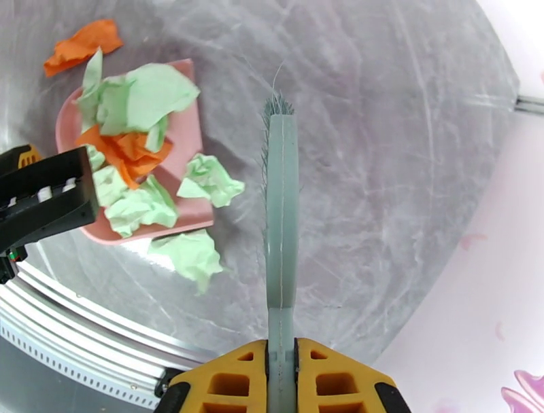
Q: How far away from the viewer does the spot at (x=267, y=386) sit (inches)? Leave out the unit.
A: 2.7
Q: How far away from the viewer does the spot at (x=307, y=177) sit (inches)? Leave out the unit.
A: 11.7
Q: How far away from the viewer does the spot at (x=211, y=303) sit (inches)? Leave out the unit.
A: 12.0
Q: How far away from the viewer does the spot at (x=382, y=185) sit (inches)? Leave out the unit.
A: 13.0
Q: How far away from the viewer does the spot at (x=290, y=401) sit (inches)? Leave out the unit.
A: 2.5
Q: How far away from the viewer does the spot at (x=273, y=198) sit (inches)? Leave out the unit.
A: 3.1
